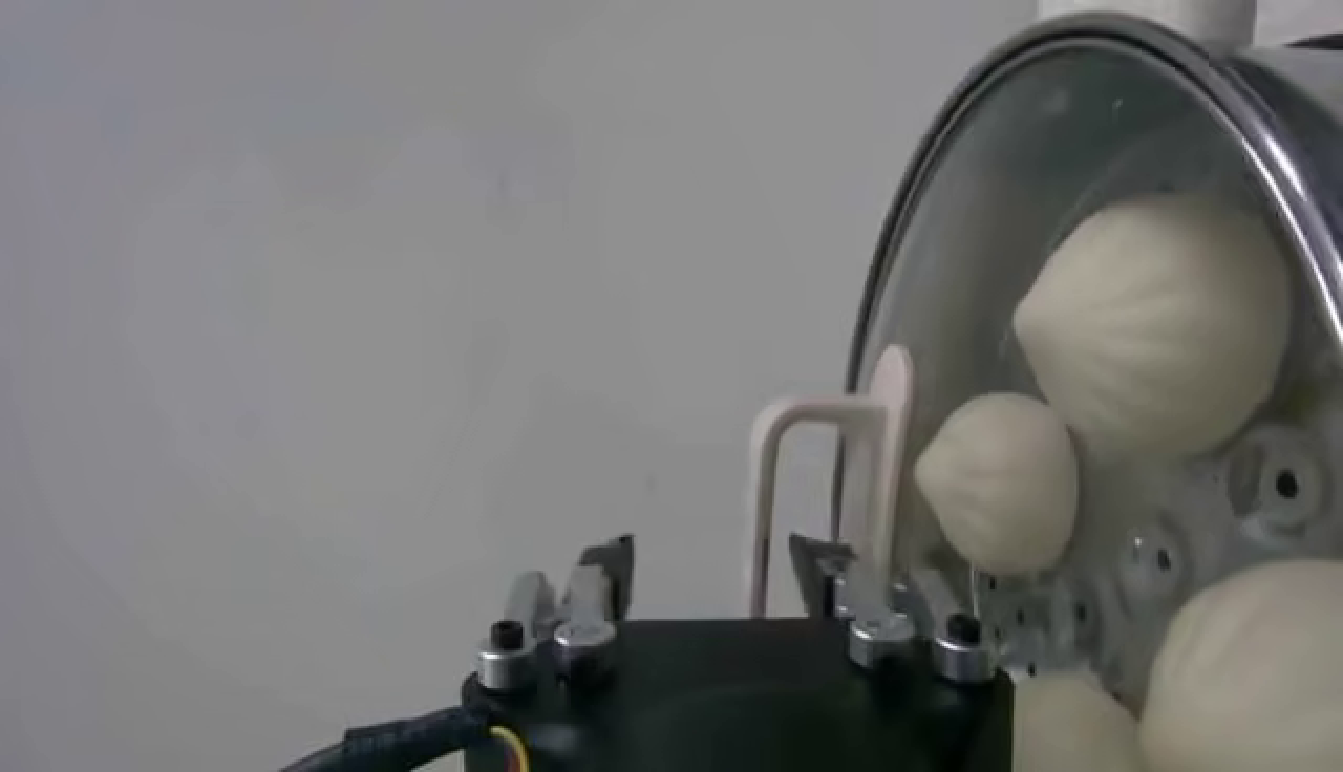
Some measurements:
> Ignore everything else; how wide is the baozi at pixel 995,466? Report lengths in centimeters. Format: JSON
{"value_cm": 5.8}
> depth from camera for the baozi at pixel 995,466
Report lengths in centimeters. Format: JSON
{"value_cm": 27.3}
